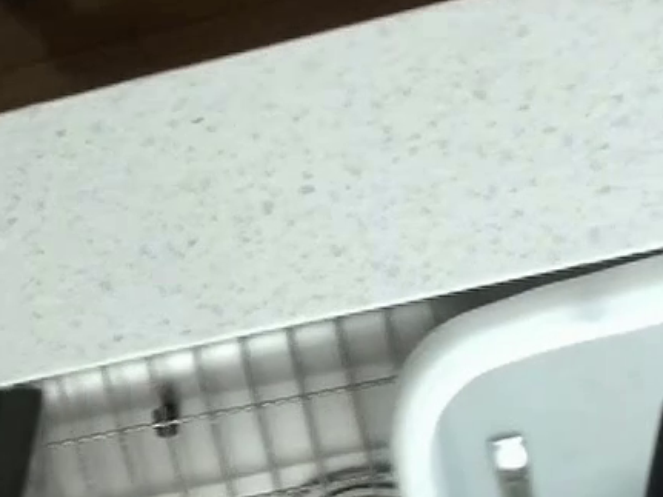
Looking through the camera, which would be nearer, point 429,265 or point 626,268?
point 429,265

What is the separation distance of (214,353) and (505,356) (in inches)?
9.90

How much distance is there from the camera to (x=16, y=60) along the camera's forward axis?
131.4 centimetres

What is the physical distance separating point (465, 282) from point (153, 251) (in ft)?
0.363

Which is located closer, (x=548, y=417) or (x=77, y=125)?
(x=77, y=125)

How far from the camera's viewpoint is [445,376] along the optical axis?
45.5 centimetres

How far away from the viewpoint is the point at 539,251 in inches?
16.07

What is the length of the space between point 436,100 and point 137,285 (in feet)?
0.403

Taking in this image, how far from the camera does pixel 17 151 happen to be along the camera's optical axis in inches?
15.84

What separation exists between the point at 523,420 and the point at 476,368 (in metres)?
0.163

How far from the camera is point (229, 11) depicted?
51.73 inches

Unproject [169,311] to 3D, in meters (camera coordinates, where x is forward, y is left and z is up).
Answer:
(0.408, 0.059, -0.023)

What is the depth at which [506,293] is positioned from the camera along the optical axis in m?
0.543

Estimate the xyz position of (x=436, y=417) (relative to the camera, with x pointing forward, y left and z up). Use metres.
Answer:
(0.453, -0.040, -0.067)

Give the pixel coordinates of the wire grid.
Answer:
[205,443]

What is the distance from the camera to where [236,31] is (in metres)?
1.316

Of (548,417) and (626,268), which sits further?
(548,417)

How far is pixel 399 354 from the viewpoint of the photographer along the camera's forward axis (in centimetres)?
66.8
